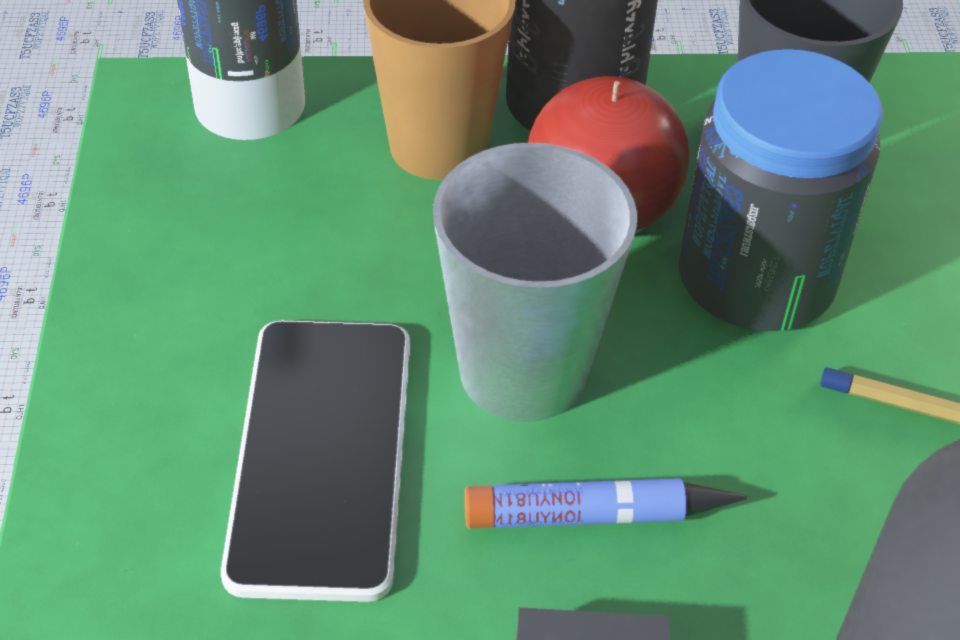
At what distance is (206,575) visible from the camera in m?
0.61

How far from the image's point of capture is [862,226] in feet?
2.47

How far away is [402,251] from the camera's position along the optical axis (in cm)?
73.4

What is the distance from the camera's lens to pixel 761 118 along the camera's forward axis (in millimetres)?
631

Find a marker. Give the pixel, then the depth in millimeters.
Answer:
(590, 502), 618 millimeters

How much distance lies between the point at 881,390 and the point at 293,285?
0.28m

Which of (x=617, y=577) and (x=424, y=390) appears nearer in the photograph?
(x=617, y=577)

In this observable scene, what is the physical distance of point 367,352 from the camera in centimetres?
68.0

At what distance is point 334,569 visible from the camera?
0.60 meters

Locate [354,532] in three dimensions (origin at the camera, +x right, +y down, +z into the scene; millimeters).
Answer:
(-52, 89, 616)

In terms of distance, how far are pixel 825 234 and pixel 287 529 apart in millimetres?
267

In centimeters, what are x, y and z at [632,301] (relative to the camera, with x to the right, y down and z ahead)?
(7.4, -0.9, 71.6)

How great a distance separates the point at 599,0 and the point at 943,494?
42.7 centimetres

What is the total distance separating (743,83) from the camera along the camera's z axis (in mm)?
646

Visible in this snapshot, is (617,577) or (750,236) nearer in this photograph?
(617,577)

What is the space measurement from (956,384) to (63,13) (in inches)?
70.65

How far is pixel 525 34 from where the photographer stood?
753mm
